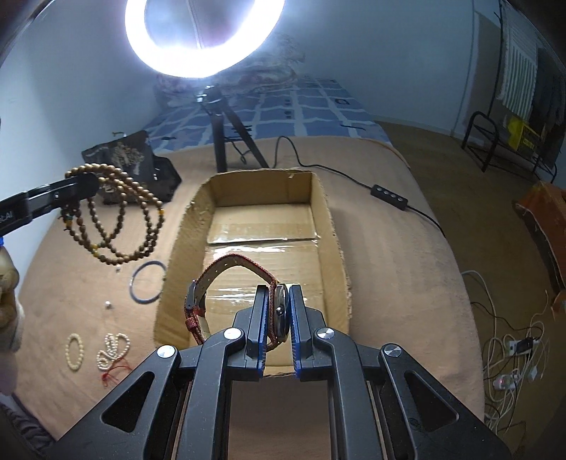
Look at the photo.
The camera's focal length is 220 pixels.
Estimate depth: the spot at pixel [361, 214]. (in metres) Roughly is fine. 0.33 meters
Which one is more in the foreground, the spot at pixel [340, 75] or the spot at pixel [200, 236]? The spot at pixel [200, 236]
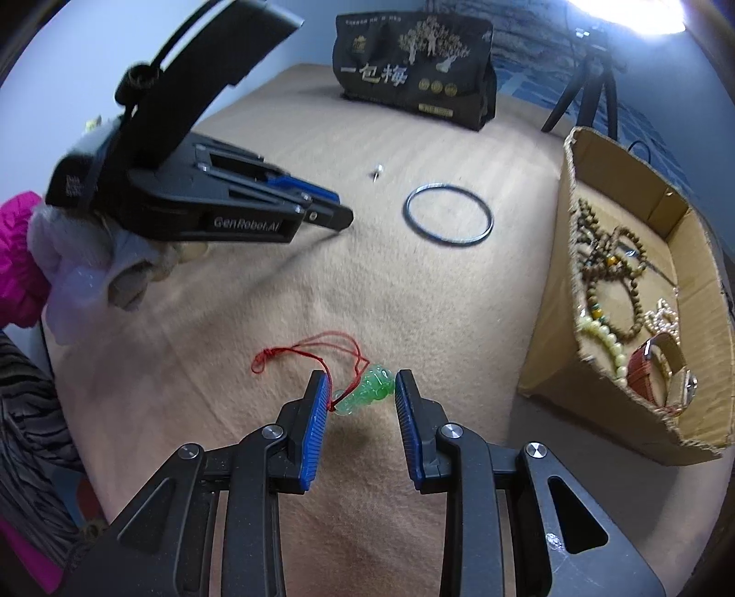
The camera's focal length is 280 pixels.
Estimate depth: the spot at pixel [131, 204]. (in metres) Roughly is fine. 0.07 meters
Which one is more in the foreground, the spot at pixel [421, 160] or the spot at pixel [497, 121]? The spot at pixel [421, 160]
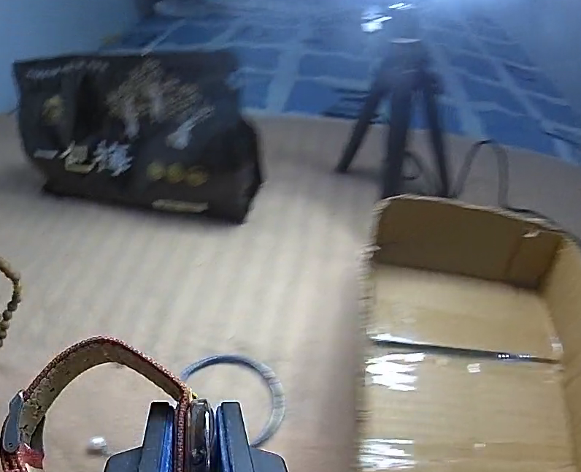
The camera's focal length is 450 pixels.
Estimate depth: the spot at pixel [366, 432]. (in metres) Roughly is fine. 0.24 meters
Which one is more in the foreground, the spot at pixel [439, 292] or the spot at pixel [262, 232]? The spot at pixel [439, 292]
